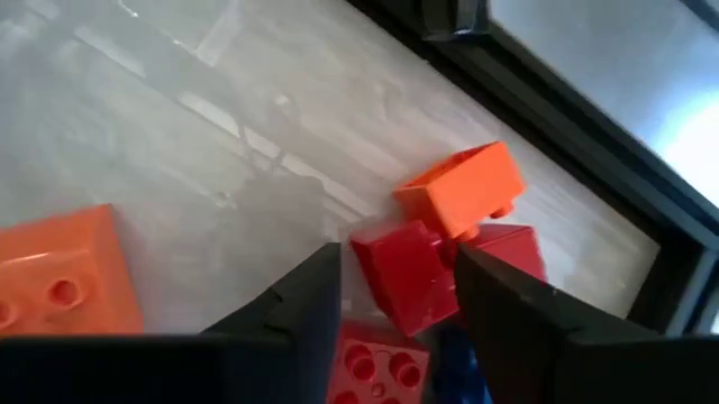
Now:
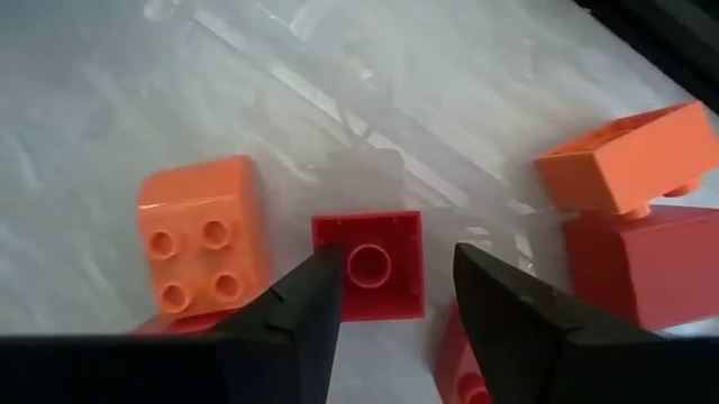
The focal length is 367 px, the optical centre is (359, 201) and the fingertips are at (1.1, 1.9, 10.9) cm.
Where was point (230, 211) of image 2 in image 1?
[83, 267]
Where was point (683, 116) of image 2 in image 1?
[491, 152]
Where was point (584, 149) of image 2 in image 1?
[425, 182]
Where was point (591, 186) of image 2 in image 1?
[431, 214]
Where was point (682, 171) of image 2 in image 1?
[497, 197]
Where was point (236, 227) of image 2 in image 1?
[90, 283]
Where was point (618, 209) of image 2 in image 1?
[450, 233]
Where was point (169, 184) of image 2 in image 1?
[7, 245]
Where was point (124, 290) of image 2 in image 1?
out of view
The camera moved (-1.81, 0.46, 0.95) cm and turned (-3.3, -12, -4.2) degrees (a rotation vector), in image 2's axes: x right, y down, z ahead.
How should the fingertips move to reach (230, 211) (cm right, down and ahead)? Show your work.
In image 1: (83, 267)
Lens distortion: small
Corrected for the turn = (83, 267) rotated by (3.3, 12, 4.2) degrees = (187, 224)
Parallax in x = 187 - 230 = -43 px
Pixels from centre = 187 - 359 = -172 px
Depth = (focal length × move right - pixels from centre × move ahead) / parallax = (367 × (-1.81) - (-172) × 0.95) / (-43) = (-664.27 - (-163.4)) / (-43) = -500.87 / (-43) = 11.6 cm
Right of the camera = (x - centre x) × depth / focal length = (230 - 359) × 11.6 / 367 = -4.1 cm
Down from the camera = (y - centre y) × depth / focal length = (211 - 201) × 11.6 / 367 = 0.3 cm
From the fingertips = (right, down, depth) - fingertips = (-4.1, 0.3, 11.6) - (1.1, 1.9, 10.9) = (-5.2, -1.6, 0.7) cm
Between the fingers? no
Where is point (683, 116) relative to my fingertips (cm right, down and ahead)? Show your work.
In image 1: (491, 152)
Lens distortion: small
Corrected for the turn = (491, 152) rotated by (3.3, 12, 4.2) degrees = (593, 138)
Parallax in x = 593 - 683 = -90 px
Pixels from centre = 593 - 359 = 234 px
Depth = (focal length × move right - pixels from centre × move ahead) / parallax = (367 × (-1.81) - 234 × 0.95) / (-90) = (-664.27 - 222.3) / (-90) = -886.57 / (-90) = 9.9 cm
Right of the camera = (x - centre x) × depth / focal length = (683 - 359) × 9.9 / 367 = 8.7 cm
Down from the camera = (y - centre y) × depth / focal length = (116 - 201) × 9.9 / 367 = -2.3 cm
From the fingertips = (right, down, depth) - fingertips = (8.7, -2.3, 9.9) - (1.1, 1.9, 10.9) = (7.6, -4.2, -1.0) cm
Between the fingers? no
